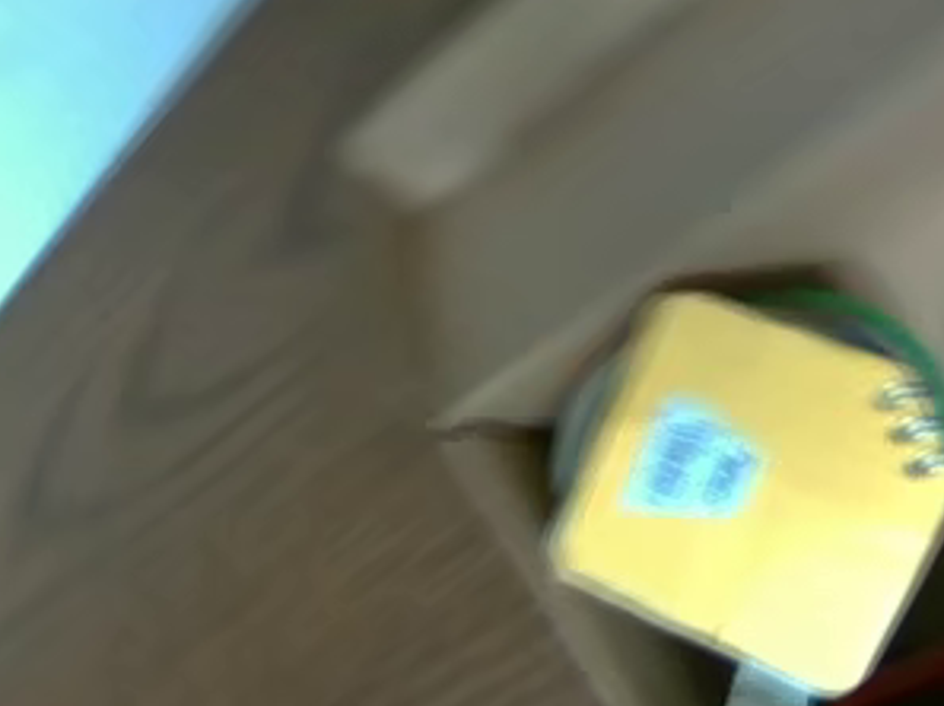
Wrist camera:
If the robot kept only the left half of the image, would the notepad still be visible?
no
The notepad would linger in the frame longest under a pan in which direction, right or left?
right
